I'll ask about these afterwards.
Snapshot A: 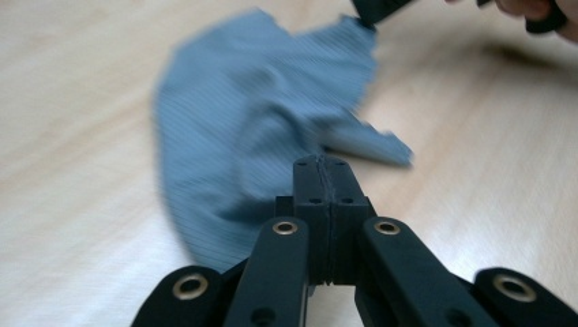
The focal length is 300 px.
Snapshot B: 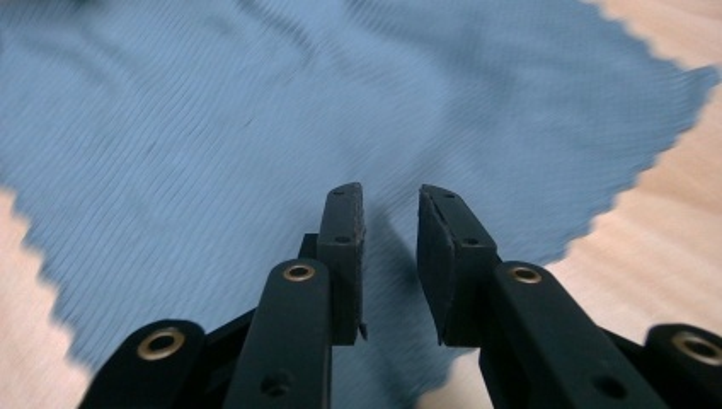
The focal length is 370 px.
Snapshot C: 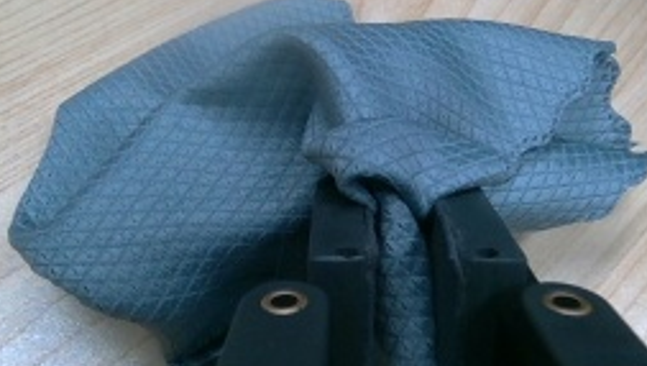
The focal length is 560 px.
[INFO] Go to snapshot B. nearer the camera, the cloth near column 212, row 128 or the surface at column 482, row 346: the surface at column 482, row 346
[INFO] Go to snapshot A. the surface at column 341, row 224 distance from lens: 76 millimetres
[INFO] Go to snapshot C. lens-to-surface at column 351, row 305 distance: 75 millimetres
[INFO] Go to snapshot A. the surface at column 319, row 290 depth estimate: 116 millimetres
